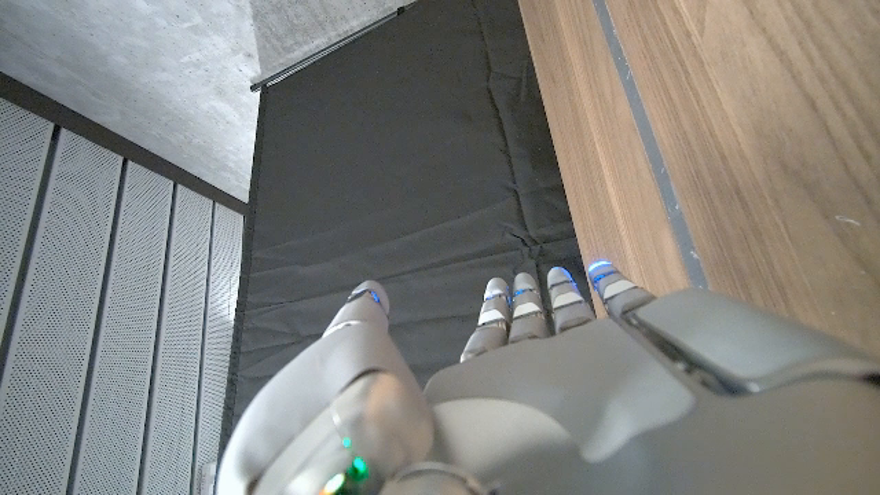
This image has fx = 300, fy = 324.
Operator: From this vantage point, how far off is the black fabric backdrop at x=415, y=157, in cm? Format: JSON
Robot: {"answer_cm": 76.5}
